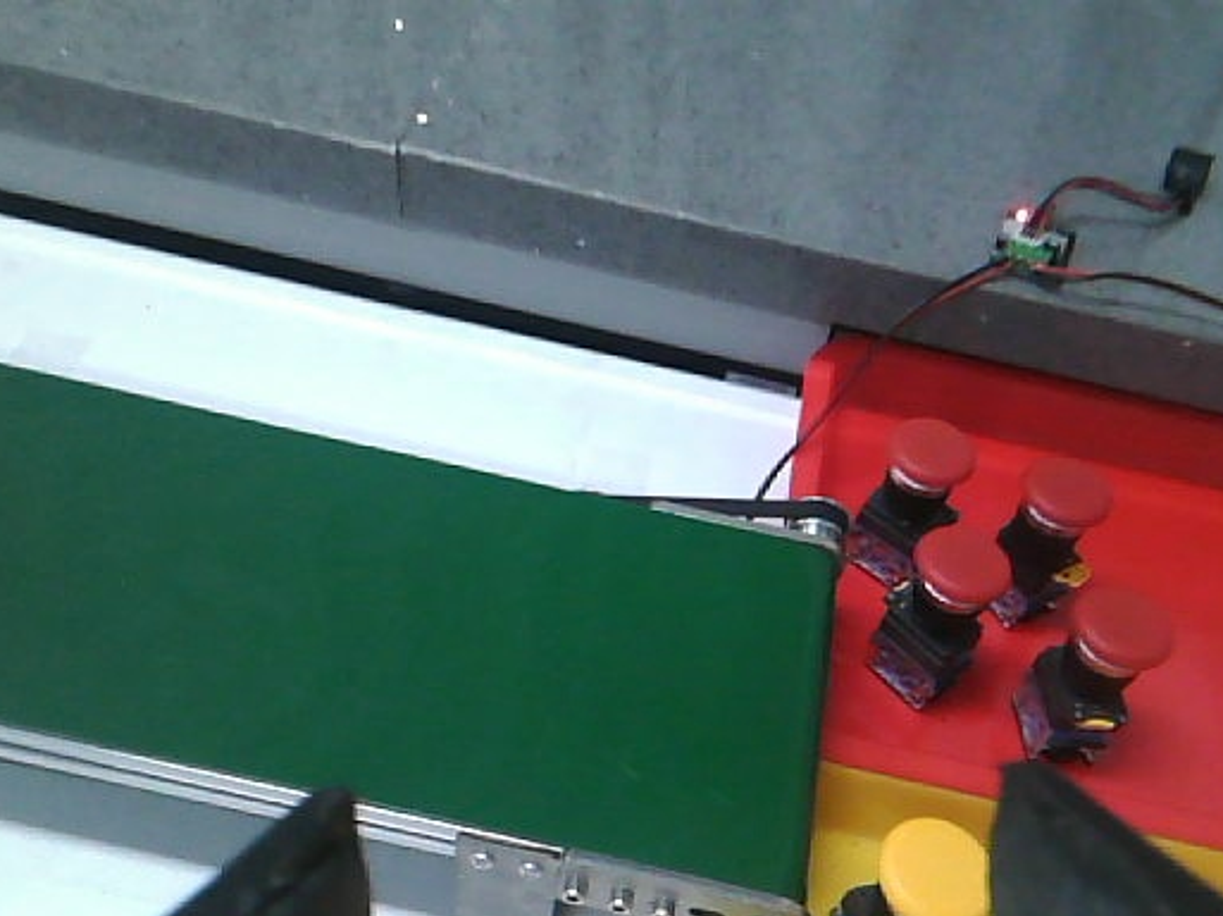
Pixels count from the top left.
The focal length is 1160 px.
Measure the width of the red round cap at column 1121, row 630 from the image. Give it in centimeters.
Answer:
roughly 3.7 cm
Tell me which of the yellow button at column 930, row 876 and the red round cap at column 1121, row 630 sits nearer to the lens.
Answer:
the yellow button
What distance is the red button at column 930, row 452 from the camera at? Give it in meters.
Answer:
roughly 0.490 m
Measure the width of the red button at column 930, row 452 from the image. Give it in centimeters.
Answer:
roughly 3.5 cm
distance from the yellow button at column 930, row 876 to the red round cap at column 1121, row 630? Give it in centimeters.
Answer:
roughly 13.8 cm
